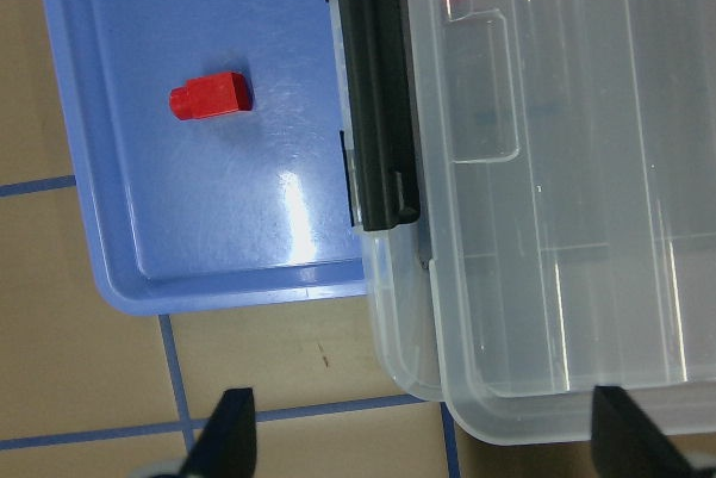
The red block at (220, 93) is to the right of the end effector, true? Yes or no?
no
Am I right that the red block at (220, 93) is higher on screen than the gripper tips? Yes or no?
yes
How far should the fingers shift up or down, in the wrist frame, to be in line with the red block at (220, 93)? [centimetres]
10.7 cm up
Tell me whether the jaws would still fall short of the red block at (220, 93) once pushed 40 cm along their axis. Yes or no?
no
